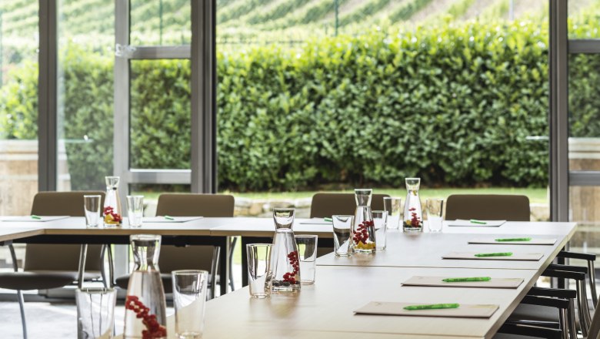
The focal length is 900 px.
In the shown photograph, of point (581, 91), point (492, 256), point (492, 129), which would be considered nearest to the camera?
point (492, 256)

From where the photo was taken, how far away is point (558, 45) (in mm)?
5801

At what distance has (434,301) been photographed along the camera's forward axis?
2100 mm

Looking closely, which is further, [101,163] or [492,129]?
[492,129]

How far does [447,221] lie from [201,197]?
1.48 meters

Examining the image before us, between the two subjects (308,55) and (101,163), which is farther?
(308,55)

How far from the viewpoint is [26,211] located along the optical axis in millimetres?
6625

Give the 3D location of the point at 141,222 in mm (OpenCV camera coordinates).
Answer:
(-761, 252, 4328)

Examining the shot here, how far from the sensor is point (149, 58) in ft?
20.9

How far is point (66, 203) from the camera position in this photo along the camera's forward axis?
5.30 metres

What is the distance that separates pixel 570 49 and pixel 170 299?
10.0 feet

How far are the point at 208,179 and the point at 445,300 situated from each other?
14.2 feet

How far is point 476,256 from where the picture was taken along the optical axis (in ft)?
9.78

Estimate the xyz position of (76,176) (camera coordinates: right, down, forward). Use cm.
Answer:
(-162, 5, 657)

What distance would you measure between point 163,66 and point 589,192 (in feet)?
9.84

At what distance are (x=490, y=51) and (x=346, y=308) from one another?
31.7ft

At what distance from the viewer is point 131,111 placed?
6445 millimetres

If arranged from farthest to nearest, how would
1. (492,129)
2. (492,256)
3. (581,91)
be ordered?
1. (492,129)
2. (581,91)
3. (492,256)

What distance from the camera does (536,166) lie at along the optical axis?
11469 mm

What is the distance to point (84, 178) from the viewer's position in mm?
6555

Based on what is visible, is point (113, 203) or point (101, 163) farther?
point (101, 163)

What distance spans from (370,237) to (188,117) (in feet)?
11.3

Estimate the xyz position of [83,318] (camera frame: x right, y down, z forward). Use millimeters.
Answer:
(-339, 233, 1416)
